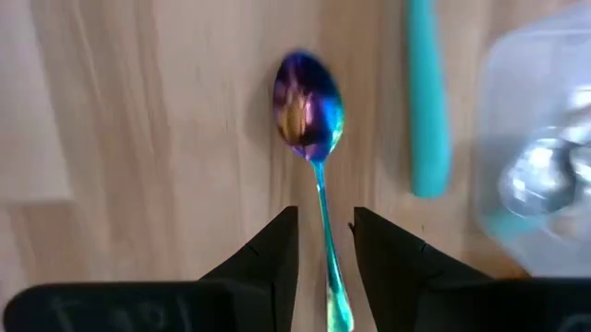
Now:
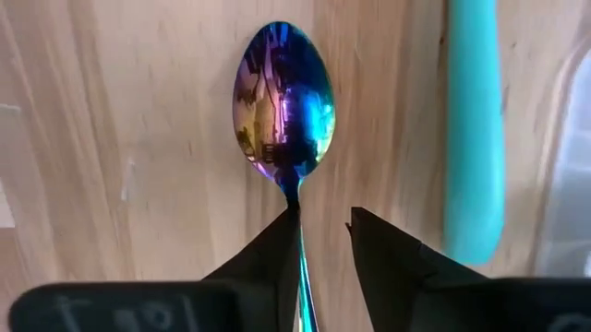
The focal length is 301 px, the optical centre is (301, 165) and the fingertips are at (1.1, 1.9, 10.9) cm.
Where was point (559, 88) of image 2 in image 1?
[474, 74]
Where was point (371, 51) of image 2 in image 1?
[356, 50]
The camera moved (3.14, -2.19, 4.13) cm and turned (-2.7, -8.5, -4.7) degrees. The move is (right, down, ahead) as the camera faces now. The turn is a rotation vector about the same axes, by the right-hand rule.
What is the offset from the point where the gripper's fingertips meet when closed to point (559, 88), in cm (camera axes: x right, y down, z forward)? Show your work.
Match in image 1: (474, 74)
Lens distortion: small
Corrected for the turn = (474, 74) rotated by (2.7, 8.5, 4.7) degrees = (552, 66)
Shift in y = 66 - 88 = -22 px
Pixels from centre = 66 - 165 = -99 px
Depth = (focal length * move down - pixels from centre * move ahead) / shift = (301 * (-2.19) - (-99) * 4.13) / (-22) = (-659.19 - (-408.87)) / (-22) = -250.32 / (-22) = 11.4 cm
Right of the camera: about 9.9 cm
Down from the camera: about -3.0 cm
From the fingertips = (right, down, depth) - fingertips = (9.9, -3.0, 11.4) - (1.1, 1.9, 10.9) = (8.8, -4.9, 0.5) cm
Between the fingers? no
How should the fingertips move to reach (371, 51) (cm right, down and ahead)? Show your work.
Match in image 1: (356, 50)
Lens distortion: small
Corrected for the turn = (356, 50) rotated by (2.7, 8.5, 4.7) degrees = (416, 35)
Shift in x = 416 - 371 = 45 px
Pixels from centre = 416 - 301 = 115 px
Depth = (focal length * move right - pixels from centre * move ahead) / shift = (301 * 3.14 - 115 * 4.13) / 45 = (945.14 - 474.95) / 45 = 470.19 / 45 = 10.4 cm
Right of the camera = (x - centre x) * depth / focal length = (371 - 301) * 10.4 / 301 = 2.4 cm
Down from the camera = (y - centre y) * depth / focal length = (51 - 165) * 10.4 / 301 = -3.9 cm
From the fingertips = (right, down, depth) - fingertips = (2.4, -3.9, 10.4) - (1.1, 1.9, 10.9) = (1.3, -5.8, -0.5) cm
Between the fingers? no
